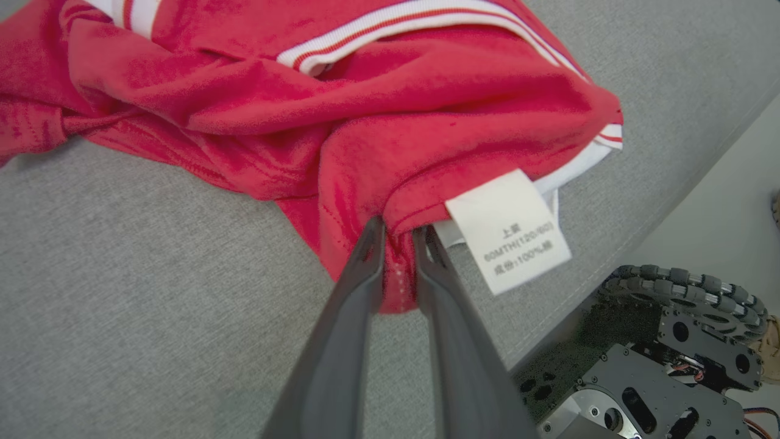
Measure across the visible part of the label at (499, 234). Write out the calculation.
Physical size ≈ 2.7 cm
Opposite edges: (470, 250), (550, 209)
Size in pixels = √((550 − 470)² + (250 − 209)²) = 90 px
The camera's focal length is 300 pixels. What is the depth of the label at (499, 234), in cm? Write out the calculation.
Distance = focal length × physical size ÷ size in pixels = 300 × 2.7 ÷ 90 = 9.0 cm
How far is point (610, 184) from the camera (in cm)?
19.0
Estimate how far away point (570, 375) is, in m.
0.368
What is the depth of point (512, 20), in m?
0.127
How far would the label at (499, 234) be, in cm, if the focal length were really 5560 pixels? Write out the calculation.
Distance = focal length × physical size ÷ size in pixels = 5560 × 2.7 ÷ 90 = 166.8 cm
